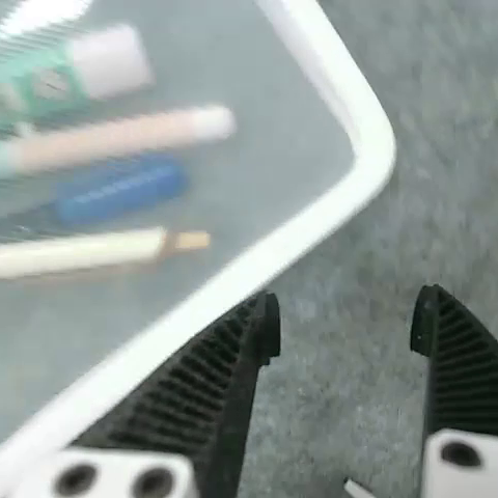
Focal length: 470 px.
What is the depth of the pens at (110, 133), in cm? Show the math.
Actual span ≈ 1.2 cm
Endpoints: (108, 121), (114, 157)
Apparent span = √((114 − 108)² + (157 − 121)²) = 36 px
Depth = focal length × actual span ÷ apparent span = 470 × 1.2 ÷ 36 = 15.7 cm
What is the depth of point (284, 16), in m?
0.170
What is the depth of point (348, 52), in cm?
17.3
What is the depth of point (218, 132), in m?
0.166
